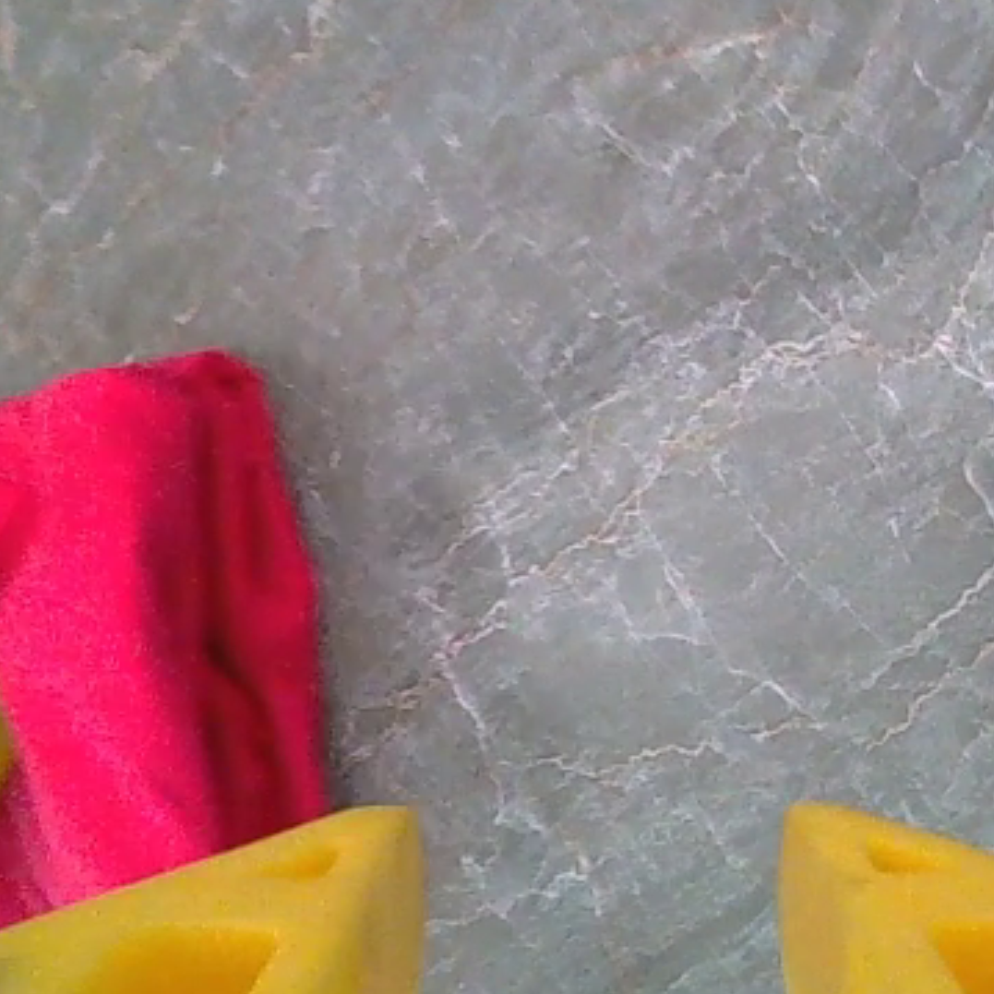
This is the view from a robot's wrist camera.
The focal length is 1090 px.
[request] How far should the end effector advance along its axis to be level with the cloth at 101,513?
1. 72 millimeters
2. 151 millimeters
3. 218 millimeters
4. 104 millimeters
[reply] 2
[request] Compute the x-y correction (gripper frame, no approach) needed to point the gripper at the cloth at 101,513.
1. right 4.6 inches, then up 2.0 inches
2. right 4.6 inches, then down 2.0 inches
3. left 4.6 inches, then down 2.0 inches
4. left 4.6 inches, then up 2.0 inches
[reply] 3
